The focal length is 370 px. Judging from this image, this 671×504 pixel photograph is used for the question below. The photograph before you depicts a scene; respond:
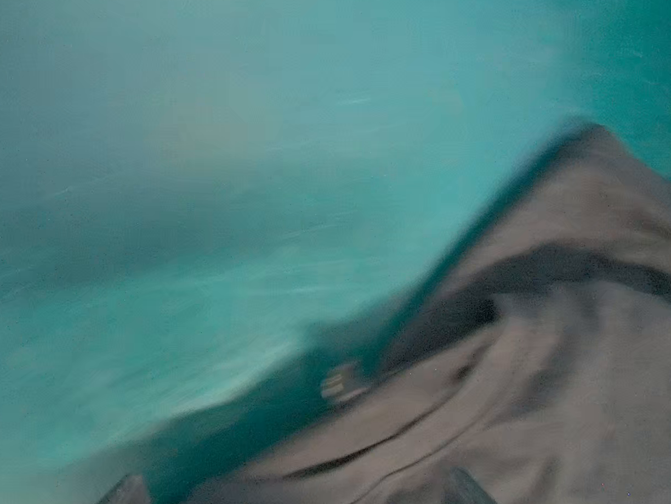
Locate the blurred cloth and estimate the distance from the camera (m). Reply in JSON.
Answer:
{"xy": [543, 397], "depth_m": 0.207}

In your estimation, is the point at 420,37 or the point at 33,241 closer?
the point at 33,241

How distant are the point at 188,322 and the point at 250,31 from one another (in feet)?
0.457

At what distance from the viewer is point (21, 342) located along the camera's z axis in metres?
0.145

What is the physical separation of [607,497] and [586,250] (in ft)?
0.425

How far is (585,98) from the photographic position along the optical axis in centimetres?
26.1

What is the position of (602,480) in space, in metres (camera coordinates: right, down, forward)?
(0.141, 0.115, 0.214)

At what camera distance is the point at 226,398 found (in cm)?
17.6

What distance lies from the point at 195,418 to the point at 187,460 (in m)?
0.019

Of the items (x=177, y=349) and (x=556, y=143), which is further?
(x=556, y=143)

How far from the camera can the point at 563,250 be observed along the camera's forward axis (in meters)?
0.243

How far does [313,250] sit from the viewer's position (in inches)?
7.60

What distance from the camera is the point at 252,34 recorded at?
0.604 feet

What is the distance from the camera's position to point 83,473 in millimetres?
153

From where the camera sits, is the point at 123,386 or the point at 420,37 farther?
the point at 420,37

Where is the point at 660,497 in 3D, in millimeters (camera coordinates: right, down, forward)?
(183, 130, 231)

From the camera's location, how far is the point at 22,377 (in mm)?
145

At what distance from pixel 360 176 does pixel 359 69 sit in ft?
0.181
